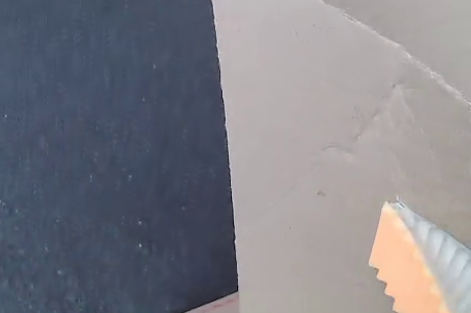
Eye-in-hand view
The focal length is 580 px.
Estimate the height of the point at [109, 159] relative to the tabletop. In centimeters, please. It's 0.0 cm up.
